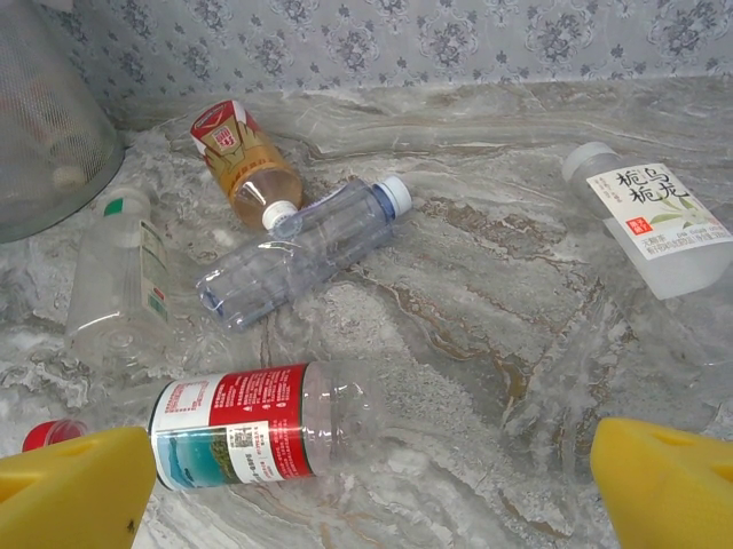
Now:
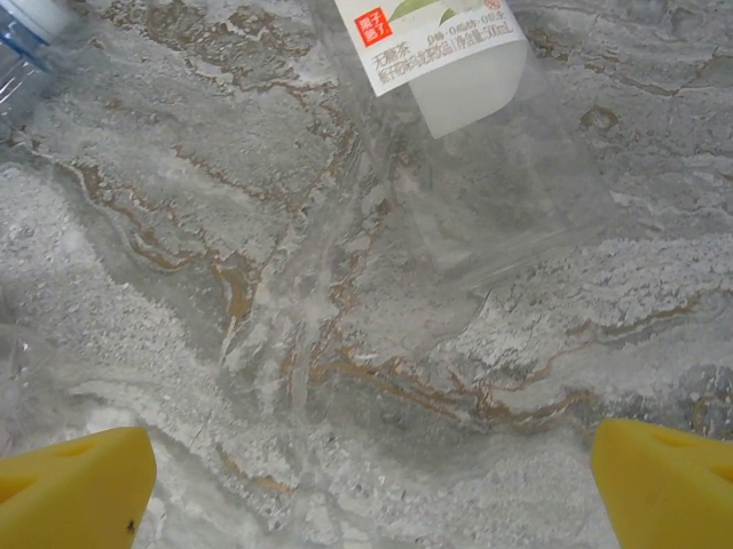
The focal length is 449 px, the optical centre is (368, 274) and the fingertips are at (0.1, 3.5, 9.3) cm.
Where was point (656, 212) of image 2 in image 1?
out of view
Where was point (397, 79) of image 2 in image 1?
[660, 252]
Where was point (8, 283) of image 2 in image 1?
[336, 353]
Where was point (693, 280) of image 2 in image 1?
out of view
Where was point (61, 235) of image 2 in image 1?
[379, 327]
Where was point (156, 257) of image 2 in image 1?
[450, 350]
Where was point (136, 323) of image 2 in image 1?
[433, 391]
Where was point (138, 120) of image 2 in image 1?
[439, 266]
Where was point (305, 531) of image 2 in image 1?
out of view
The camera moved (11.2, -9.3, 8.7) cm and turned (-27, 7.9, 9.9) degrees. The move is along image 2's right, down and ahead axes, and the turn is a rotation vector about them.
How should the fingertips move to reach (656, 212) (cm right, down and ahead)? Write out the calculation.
Match in image 1: out of view, so can't triangulate
Depth by eye ≈ 18.4 cm
Right of the camera ≈ 12.0 cm
Down from the camera ≈ -2.6 cm
From the fingertips = (right, down, depth) - fingertips = (12.0, -2.6, 18.4) - (0.1, 3.5, 9.3) = (11.9, -6.1, 9.1) cm
Would closing now pinch that exact spot? no
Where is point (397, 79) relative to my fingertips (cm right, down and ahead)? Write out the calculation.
Match in image 1: (660, 252)
Lens distortion: small
With the camera's turn undone = (660, 252) rotated by (27, -7.9, -9.9) degrees = (591, -24)
Shift in x = 591 - 397 = 194 px
Pixels from centre = 591 - 368 = 223 px
Depth = (focal length · move right - pixels from centre · move ahead) / shift = (449 · 11.2 - 223 · 8.7) / 194 = (5028.8 - 1940.1) / 194 = 3088.7 / 194 = 15.9 cm
Right of the camera = (x - centre x) · depth / focal length = (397 - 368) · 15.9 / 449 = 1.0 cm
Down from the camera = (y - centre y) · depth / focal length = (79 - 274) · 15.9 / 449 = -6.9 cm
From the fingertips = (right, down, depth) - fingertips = (1.0, -6.9, 15.9) - (0.1, 3.5, 9.3) = (0.9, -10.4, 6.6) cm
Would closing now pinch that exact spot? no
